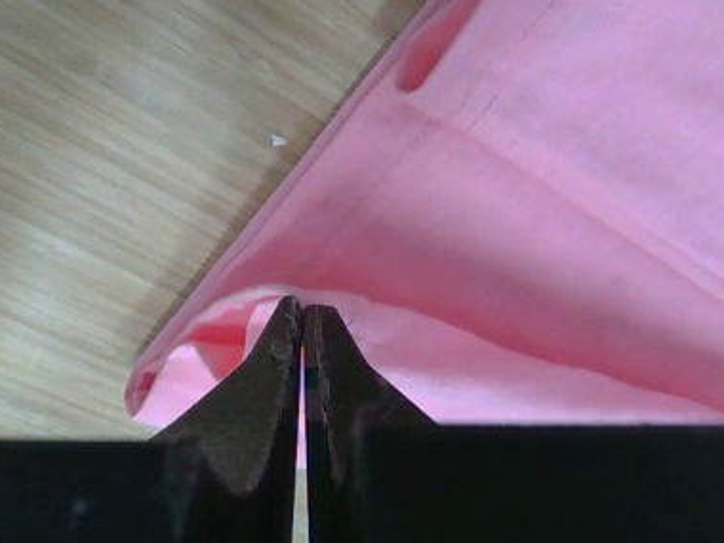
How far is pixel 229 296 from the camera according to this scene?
0.200m

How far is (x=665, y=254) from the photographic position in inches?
8.11

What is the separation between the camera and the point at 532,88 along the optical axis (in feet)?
0.542

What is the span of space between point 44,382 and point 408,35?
0.150m

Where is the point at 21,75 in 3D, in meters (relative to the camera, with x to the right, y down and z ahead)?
(-0.076, -0.044, 0.160)

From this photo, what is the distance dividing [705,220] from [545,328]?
0.052 meters

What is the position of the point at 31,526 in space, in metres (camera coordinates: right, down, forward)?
(-0.014, 0.011, 0.032)

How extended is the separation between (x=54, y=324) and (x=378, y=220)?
97 mm

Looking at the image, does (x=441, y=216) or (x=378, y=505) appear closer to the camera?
(x=378, y=505)

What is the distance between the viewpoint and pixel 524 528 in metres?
0.033

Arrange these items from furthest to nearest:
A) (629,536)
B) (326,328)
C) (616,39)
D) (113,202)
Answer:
(113,202)
(616,39)
(326,328)
(629,536)

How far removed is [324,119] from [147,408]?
10.9cm

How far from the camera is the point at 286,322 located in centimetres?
13.4

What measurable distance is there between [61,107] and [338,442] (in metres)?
0.121

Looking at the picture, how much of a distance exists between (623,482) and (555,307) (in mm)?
186

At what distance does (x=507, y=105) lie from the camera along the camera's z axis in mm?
167

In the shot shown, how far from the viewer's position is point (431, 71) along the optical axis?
16.2 cm

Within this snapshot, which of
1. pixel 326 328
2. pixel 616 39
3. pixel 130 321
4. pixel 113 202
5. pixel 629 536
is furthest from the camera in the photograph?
pixel 130 321

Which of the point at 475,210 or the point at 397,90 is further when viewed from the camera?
the point at 475,210

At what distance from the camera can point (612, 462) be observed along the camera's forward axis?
0.035 metres

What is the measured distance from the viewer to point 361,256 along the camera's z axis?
7.79 inches

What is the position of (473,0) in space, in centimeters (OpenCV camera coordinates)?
(2.3, -5.6, 15.2)

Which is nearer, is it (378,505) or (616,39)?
(378,505)
